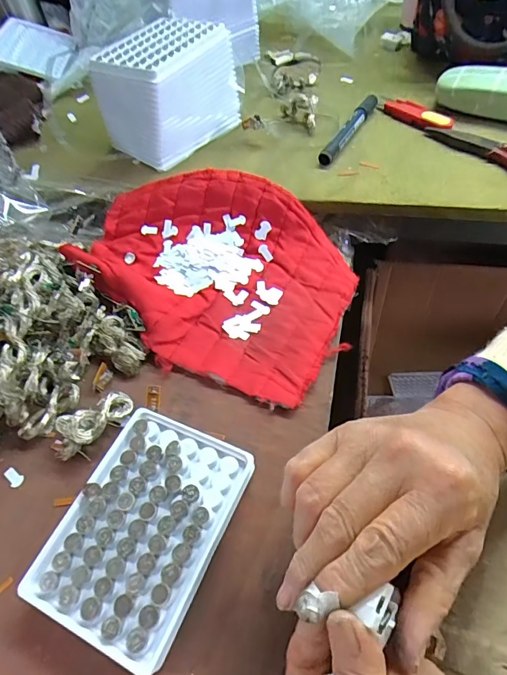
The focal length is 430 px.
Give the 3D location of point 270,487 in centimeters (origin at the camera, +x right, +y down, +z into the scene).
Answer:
(1.2, 10.3, 29.8)

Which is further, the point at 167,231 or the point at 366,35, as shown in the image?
the point at 366,35

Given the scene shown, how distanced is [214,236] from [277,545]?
0.947ft

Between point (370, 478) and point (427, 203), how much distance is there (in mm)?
295

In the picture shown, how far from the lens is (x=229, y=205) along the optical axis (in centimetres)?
43.1

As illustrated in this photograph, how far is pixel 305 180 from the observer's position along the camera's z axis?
17.22 inches

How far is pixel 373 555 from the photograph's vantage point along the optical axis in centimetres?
18.0

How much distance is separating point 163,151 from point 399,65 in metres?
0.350

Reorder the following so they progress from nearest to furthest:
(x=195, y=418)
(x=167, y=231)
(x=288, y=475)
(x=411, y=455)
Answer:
1. (x=411, y=455)
2. (x=288, y=475)
3. (x=195, y=418)
4. (x=167, y=231)

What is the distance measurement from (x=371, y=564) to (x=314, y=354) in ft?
0.635

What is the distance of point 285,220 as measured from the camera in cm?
42.3

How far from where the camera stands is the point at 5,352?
1.150ft

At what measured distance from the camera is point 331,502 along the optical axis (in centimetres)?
20.2

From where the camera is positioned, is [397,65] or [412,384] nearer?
[397,65]

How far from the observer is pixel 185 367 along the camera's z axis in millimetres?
360

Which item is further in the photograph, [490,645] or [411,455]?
[490,645]

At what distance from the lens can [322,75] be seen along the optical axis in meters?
0.582

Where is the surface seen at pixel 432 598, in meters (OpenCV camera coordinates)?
(0.078, 0.114, 0.188)

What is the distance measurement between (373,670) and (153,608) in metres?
0.123

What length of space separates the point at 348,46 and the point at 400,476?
0.658 m

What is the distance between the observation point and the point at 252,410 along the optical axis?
0.335 m

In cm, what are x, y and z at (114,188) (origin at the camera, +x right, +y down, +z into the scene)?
(-14.7, -15.7, 45.8)

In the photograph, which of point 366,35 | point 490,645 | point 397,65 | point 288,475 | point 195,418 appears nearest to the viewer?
point 288,475
